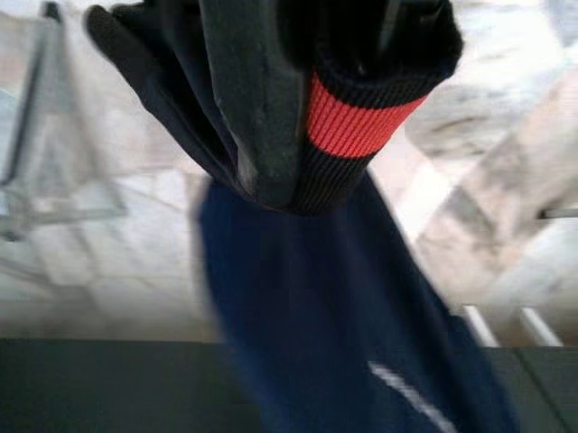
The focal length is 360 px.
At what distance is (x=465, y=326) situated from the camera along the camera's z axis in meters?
0.242

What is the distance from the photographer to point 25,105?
502 mm

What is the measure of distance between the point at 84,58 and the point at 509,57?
77.8 cm

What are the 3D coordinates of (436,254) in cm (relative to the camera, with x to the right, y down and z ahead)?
(39.8, 8.4, 96.5)

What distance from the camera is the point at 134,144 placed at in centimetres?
75.4

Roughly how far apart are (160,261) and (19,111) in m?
0.516

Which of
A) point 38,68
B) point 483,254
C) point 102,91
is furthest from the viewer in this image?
point 483,254

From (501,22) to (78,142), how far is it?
2.765 feet

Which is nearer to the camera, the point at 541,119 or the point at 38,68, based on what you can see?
the point at 38,68

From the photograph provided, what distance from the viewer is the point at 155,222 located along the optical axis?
2.848 feet

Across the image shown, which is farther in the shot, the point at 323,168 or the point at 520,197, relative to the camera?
the point at 520,197

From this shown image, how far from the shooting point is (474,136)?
77.0 cm

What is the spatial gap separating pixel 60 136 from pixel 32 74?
0.239m

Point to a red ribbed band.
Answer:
(356, 118)

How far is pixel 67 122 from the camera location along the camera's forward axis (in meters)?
0.715

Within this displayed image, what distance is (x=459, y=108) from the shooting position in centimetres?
73.0

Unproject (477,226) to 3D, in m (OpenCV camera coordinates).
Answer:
(0.484, 0.008, 0.917)

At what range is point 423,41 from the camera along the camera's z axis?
0.255 ft
